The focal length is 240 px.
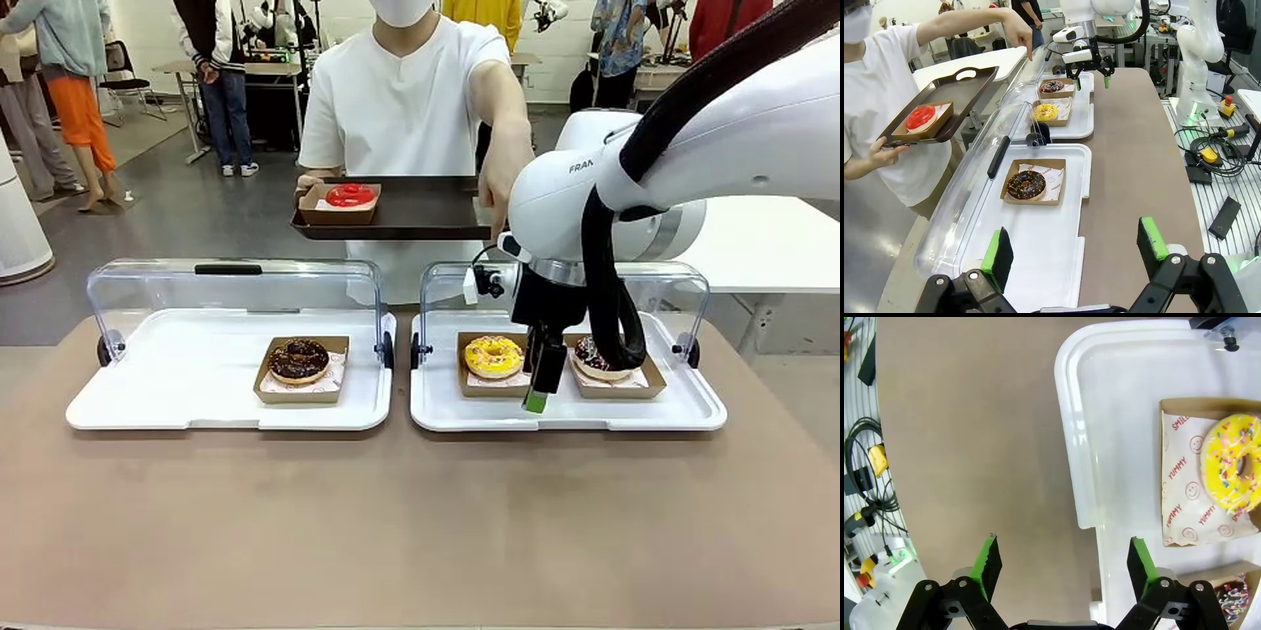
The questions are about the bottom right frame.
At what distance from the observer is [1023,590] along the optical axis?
11.09 inches

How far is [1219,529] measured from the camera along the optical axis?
0.196 metres

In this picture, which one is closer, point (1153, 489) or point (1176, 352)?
point (1176, 352)

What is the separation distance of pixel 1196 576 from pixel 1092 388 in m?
0.231

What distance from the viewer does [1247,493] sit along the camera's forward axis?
0.546 feet

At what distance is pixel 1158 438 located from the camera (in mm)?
201

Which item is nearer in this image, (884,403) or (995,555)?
(995,555)

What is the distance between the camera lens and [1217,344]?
157 mm

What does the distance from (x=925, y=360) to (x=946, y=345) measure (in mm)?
32

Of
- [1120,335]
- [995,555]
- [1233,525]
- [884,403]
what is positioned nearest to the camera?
[995,555]

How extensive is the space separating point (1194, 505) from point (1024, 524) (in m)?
0.179

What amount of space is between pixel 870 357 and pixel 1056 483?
0.528 meters

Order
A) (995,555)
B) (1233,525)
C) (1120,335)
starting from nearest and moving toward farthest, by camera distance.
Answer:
(995,555)
(1120,335)
(1233,525)

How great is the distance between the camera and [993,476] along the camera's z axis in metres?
0.248

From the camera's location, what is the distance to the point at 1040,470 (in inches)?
9.31

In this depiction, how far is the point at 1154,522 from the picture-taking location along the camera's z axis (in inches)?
8.74

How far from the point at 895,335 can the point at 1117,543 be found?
38.2cm

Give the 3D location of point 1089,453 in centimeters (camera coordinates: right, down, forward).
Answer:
(3.1, -2.1, 20.0)

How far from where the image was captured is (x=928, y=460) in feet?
0.847

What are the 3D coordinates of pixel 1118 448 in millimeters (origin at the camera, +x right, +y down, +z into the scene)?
(60, -27, 210)

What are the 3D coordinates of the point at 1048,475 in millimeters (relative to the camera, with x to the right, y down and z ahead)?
(-5, -4, 236)

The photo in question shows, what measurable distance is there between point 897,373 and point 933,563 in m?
0.270

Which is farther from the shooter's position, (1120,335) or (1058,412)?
(1058,412)
